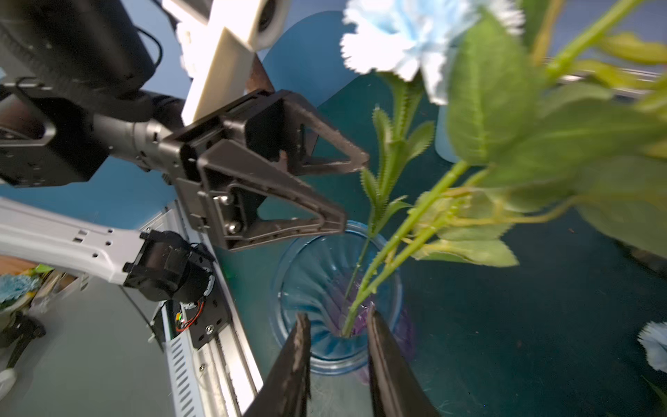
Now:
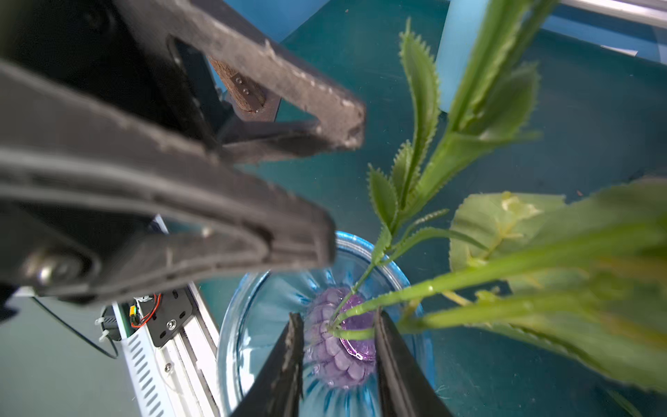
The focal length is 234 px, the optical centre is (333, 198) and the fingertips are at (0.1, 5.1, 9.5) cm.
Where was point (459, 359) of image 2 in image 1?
[463, 377]
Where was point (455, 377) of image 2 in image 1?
[460, 395]
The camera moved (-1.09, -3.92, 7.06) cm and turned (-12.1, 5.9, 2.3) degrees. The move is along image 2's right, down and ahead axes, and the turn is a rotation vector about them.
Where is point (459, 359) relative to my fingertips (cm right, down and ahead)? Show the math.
In image 1: (463, 377)
Lens distortion: small
Corrected for the turn = (463, 377) rotated by (12.1, -5.9, -2.3) degrees = (425, 299)
Parallax in y = 299 - 359 = -60 px
Pixels from centre = 299 - 198 = 101 px
Depth = (focal length · move down - pixels from centre · move ahead) / parallax = (234 · (-3.92) - 101 · 7.06) / (-60) = (-917.28 - 713.06) / (-60) = -1630.34 / (-60) = 27.2 cm
Right of the camera ≈ 14.7 cm
Down from the camera ≈ 17.6 cm
Offset = (right, down, depth) - fingertips = (14.7, 17.6, 27.2) - (0.1, 5.1, 9.5) = (14.6, 12.5, 17.7) cm
If I closed now, would that point be between the fingertips? no
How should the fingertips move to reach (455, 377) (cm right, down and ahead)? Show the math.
In image 1: (460, 395)
Lens distortion: small
Corrected for the turn = (460, 395) rotated by (12.1, -5.9, -2.3) degrees = (422, 312)
Parallax in y = 312 - 377 = -65 px
Pixels from centre = 312 - 198 = 114 px
Depth = (focal length · move down - pixels from centre · move ahead) / parallax = (234 · (-3.92) - 114 · 7.06) / (-65) = (-917.28 - 804.84) / (-65) = -1722.12 / (-65) = 26.5 cm
Right of the camera ≈ 13.9 cm
Down from the camera ≈ 19.0 cm
Offset = (right, down, depth) - fingertips = (13.9, 19.0, 26.5) - (0.1, 5.1, 9.5) = (13.8, 13.9, 17.0) cm
If I closed now, would that point be between the fingertips? no
